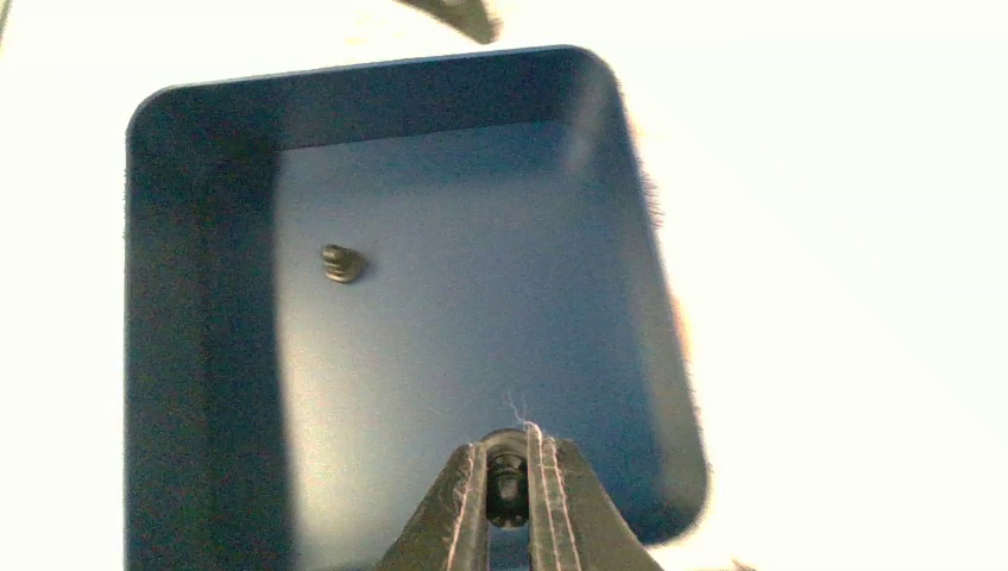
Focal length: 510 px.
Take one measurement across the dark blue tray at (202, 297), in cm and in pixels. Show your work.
Real span ≈ 18.8 cm
Edge pixels: (125, 338), (668, 289)
Span in pixels = sqrt((668 - 125)^2 + (338 - 289)^2) = 545 px
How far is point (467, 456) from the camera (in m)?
0.085
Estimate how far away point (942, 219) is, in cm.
25.0
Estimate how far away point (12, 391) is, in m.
0.210
